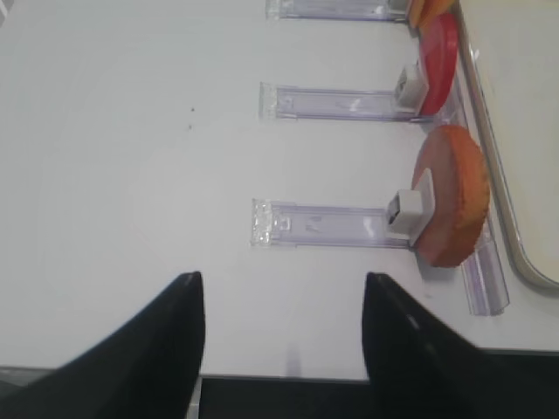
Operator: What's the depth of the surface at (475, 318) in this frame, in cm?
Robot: Roughly 30.8 cm
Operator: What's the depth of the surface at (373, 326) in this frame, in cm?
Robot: Roughly 10.6 cm
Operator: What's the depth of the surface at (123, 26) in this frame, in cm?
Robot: Roughly 44.8 cm
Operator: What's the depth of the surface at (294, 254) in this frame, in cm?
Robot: Roughly 32.8 cm
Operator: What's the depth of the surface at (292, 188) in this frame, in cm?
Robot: Roughly 35.7 cm
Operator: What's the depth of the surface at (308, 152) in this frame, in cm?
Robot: Roughly 37.6 cm
